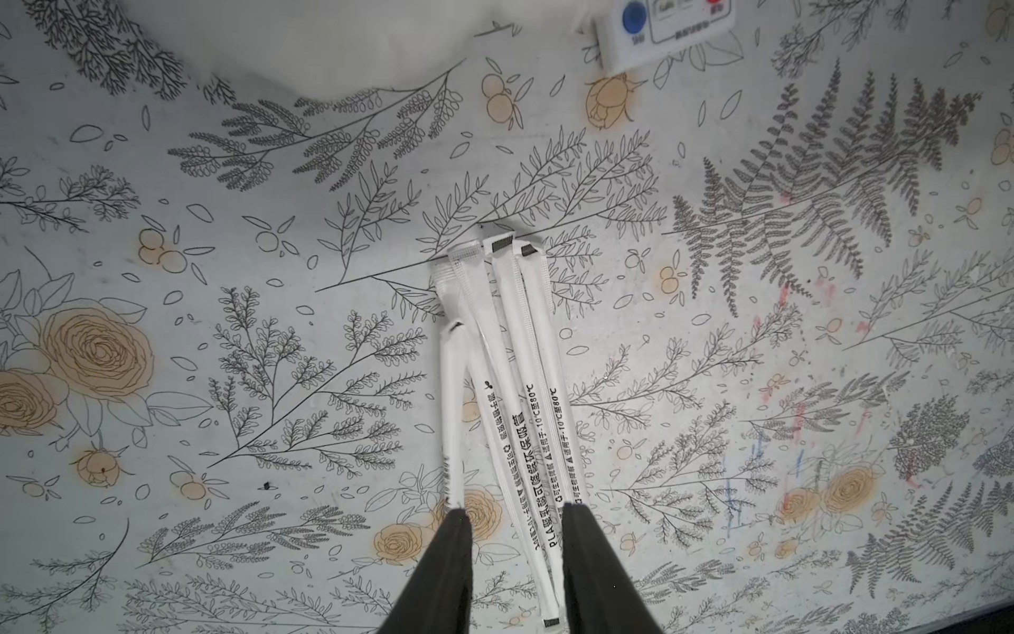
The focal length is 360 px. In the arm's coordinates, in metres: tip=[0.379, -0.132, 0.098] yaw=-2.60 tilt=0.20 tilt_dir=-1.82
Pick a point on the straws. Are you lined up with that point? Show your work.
Straws: at (521, 357)
Going straight down, the gripper lands at: (489, 370)
Error right in the image ≈ 0.017 m
Error up in the image ≈ 0.006 m
Image right, in the arm's axes = (cos(yaw), sin(yaw)) = (cos(-2.60), sin(-2.60)) = (-0.857, -0.516)
Image up, in the arm's axes = (-sin(yaw), cos(yaw)) = (0.516, -0.857)
Move = error right * image right + error up * image up = 0.017 * (-0.857, -0.516) + 0.006 * (0.516, -0.857) = (-0.011, -0.014) m
Target = tip + move = (0.379, -0.132) + (-0.011, -0.014) = (0.368, -0.146) m
Distance to move = sqrt((-0.011)^2 + (-0.014)^2) = 0.018 m
Lined up (within 0.02 m)? 0.018 < 0.02, so yes
